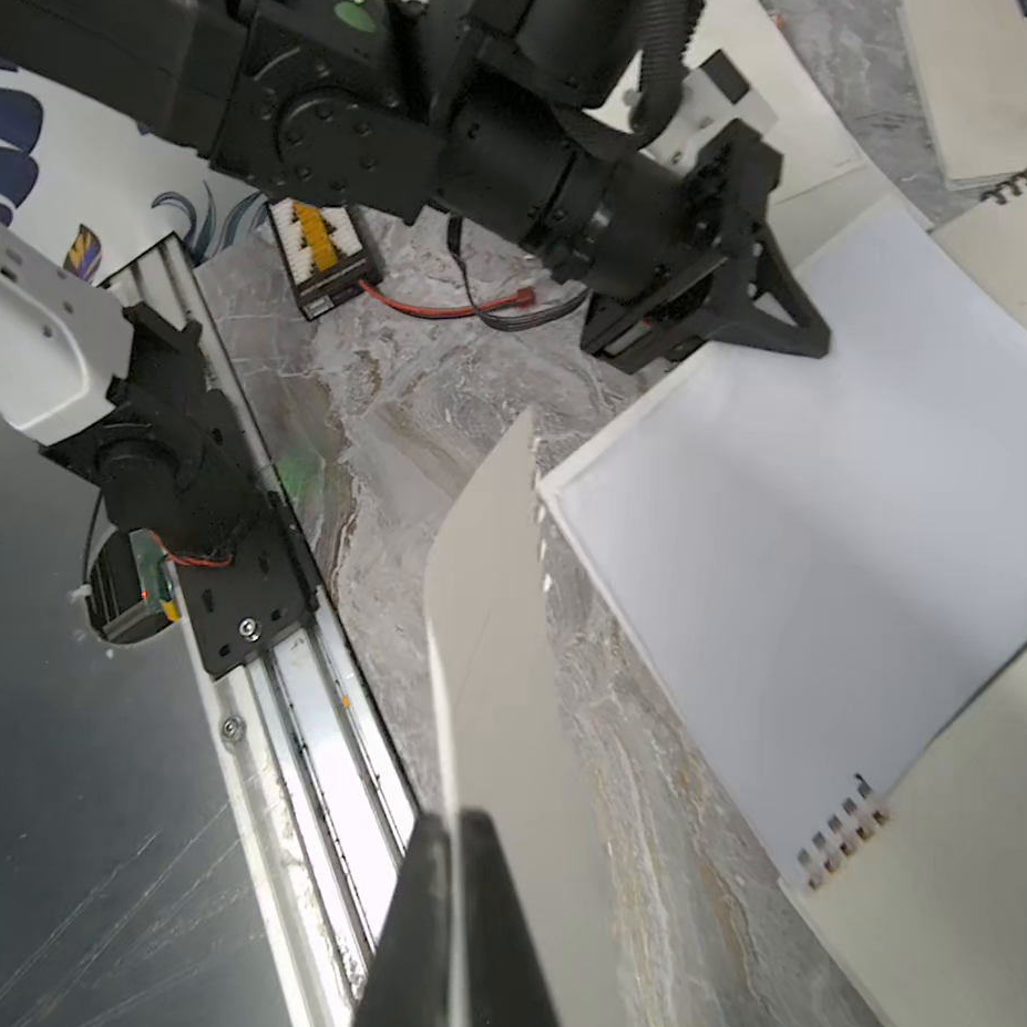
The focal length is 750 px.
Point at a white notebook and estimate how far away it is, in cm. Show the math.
Position in the image: (835, 523)
Opposite edges: (669, 695), (1014, 321)
Size in pixels = sqrt((1014 - 669)^2 + (695 - 321)^2) = 509 px
Physical size ≈ 27.2 cm
Distance = focal length * physical size / size in pixels = 750 * 27.2 / 509 = 40.1 cm
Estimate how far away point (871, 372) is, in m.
0.416
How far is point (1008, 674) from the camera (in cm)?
33.1
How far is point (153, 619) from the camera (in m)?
0.465
